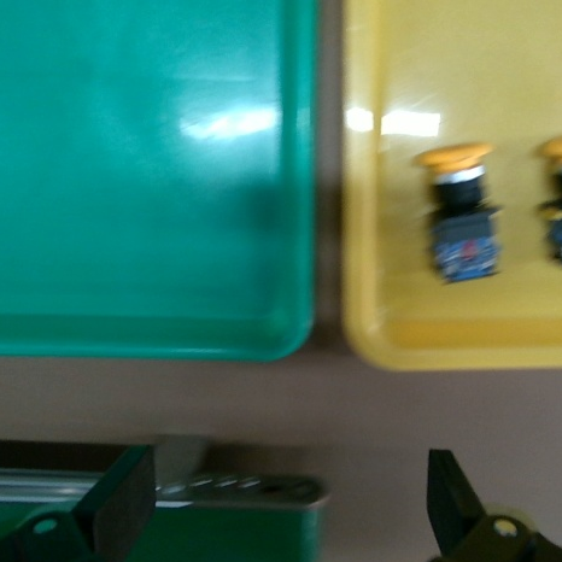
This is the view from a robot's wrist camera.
With 12 o'clock as straight ahead, which is closer to the direction of the green tray at (126, 139) for a viewer in front of the camera looking back at it: 9 o'clock or 3 o'clock? Return JSON. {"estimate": "3 o'clock"}
Would nudging the camera leftward bring the green tray at (126, 139) closer to the middle of the view? Return JSON. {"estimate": "yes"}
